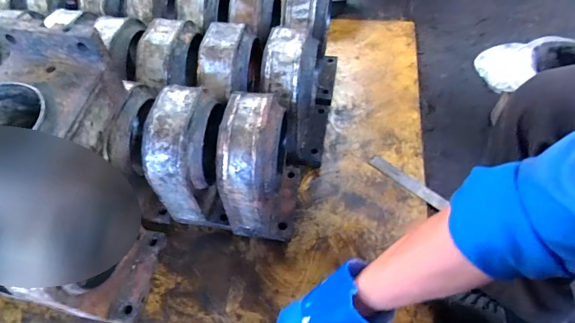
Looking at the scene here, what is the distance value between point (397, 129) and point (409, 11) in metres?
0.696

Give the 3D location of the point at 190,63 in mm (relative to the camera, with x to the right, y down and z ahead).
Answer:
(-241, -238, 869)

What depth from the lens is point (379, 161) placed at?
0.984m

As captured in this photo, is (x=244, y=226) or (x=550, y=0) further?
(x=550, y=0)

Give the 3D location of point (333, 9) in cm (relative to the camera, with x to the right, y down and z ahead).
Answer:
(16.9, -58.2, 140.5)

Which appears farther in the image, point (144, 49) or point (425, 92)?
point (425, 92)

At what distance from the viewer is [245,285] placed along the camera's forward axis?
30.24 inches

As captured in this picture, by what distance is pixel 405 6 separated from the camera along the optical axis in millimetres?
1534

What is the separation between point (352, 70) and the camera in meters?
1.229

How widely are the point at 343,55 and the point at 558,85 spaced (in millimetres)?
875

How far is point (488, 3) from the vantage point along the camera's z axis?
1.539 metres

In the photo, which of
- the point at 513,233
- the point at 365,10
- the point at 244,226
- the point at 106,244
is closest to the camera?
the point at 513,233

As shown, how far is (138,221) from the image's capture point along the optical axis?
748 millimetres

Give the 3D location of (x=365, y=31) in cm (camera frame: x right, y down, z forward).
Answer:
(28.8, -48.8, 139.2)

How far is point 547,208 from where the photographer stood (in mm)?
336

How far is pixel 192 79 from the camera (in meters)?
0.903

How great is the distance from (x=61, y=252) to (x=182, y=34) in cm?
52.9

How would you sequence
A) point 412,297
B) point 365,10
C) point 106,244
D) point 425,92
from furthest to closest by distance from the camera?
point 365,10
point 425,92
point 106,244
point 412,297

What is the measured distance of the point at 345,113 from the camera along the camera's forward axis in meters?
1.108

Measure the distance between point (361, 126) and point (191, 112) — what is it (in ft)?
1.851

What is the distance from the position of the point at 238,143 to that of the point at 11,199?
0.369 metres

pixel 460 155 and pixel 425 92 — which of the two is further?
pixel 425 92

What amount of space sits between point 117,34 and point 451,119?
0.946 meters
